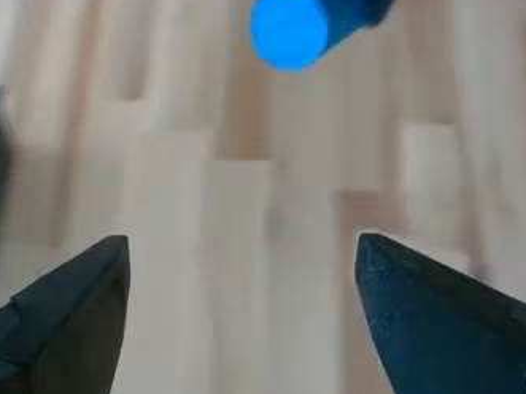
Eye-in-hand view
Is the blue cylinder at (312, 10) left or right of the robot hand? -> right
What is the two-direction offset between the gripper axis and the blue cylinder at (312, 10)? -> 0.025 metres right, 0.047 metres up
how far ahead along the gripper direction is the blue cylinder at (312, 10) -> 0.082 metres
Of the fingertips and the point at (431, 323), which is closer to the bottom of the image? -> the point at (431, 323)
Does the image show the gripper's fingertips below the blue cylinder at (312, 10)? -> yes
